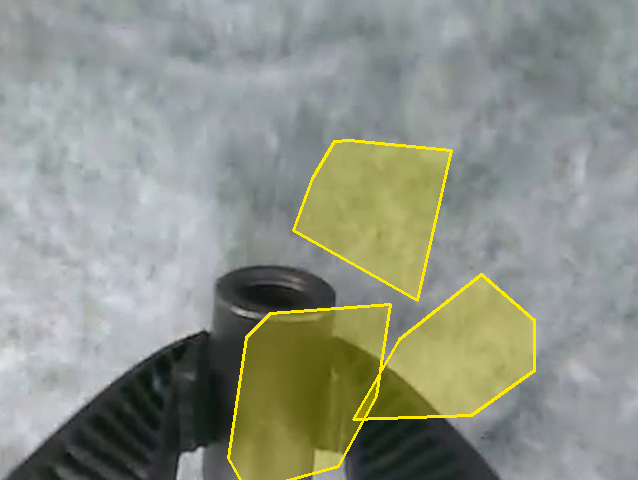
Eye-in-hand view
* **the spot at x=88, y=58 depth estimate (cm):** 11.4
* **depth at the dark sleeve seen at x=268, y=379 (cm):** 11.1
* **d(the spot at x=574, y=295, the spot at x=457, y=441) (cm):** 4.0
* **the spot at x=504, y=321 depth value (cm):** 12.9
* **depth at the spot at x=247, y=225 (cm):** 12.3
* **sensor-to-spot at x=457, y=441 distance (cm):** 10.1
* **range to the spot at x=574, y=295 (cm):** 12.7
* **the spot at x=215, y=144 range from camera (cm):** 11.8
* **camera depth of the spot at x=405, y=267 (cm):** 12.5
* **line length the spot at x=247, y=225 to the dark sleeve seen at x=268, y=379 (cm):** 2.6
